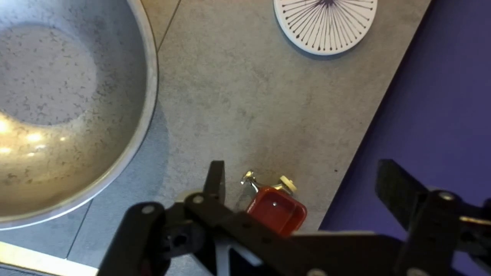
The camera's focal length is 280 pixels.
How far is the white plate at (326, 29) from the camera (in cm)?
28.0
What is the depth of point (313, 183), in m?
0.300
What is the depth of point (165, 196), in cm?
27.2
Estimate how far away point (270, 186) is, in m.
0.288
